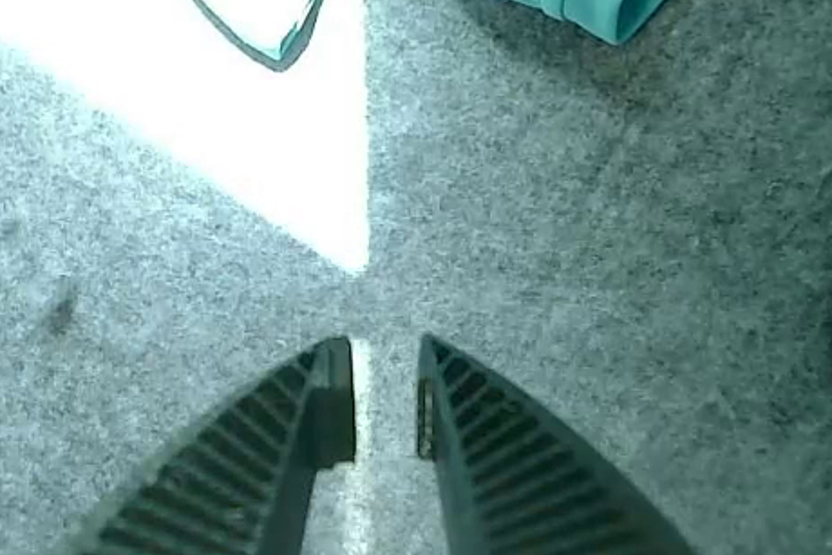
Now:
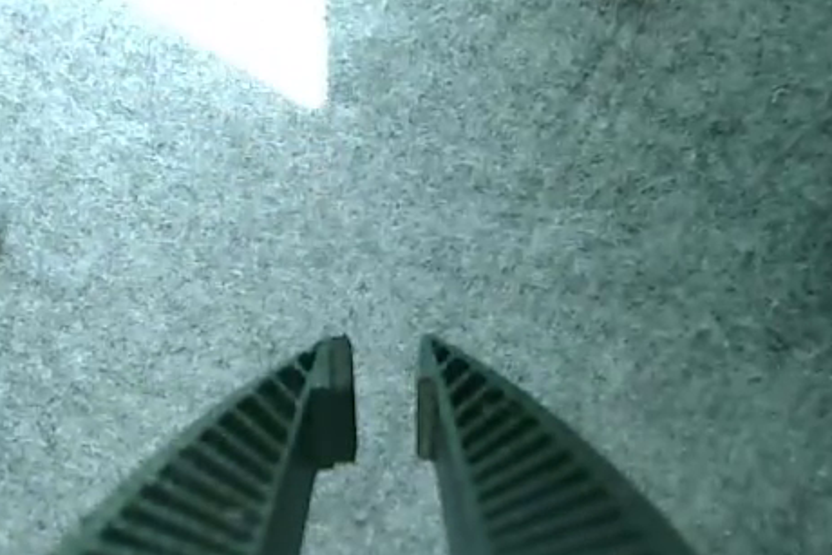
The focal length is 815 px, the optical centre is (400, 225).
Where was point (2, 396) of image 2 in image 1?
[62, 454]
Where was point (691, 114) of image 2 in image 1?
[694, 205]
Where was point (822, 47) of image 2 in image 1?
[810, 146]
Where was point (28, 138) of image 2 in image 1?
[100, 218]
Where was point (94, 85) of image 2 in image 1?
[161, 173]
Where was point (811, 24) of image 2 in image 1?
[799, 126]
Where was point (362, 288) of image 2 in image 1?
[395, 358]
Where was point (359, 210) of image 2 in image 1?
[393, 287]
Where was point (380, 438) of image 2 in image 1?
[409, 501]
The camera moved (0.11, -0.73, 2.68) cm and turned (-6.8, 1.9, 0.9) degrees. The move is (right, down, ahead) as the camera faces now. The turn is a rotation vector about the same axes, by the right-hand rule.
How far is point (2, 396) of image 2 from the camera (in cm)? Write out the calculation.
Match in image 1: (62, 454)
Lens distortion: small
With the camera's turn undone = (62, 454) rotated by (6.8, -1.9, -0.9) degrees = (42, 360)
Disparity in x = 42 - 2 = 40 px
Pixels from centre = 42 - 400 = -358 px
Depth = (focal length * move right - pixels from centre * move ahead) / disparity = (815 * 0.11 - (-358) * 2.68) / 40 = (89.65 - (-959.44)) / 40 = 1049.09 / 40 = 26.2 cm
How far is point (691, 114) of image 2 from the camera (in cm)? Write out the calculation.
Match in image 1: (694, 205)
Lens distortion: small
With the camera's turn undone = (694, 205) rotated by (6.8, -1.9, -0.9) degrees = (666, 104)
Disparity in x = 666 - 691 = -25 px
Pixels from centre = 666 - 400 = 266 px
Depth = (focal length * move right - pixels from centre * move ahead) / disparity = (815 * 0.11 - 266 * 2.68) / (-25) = (89.65 - 712.88) / (-25) = -623.23 / (-25) = 24.9 cm
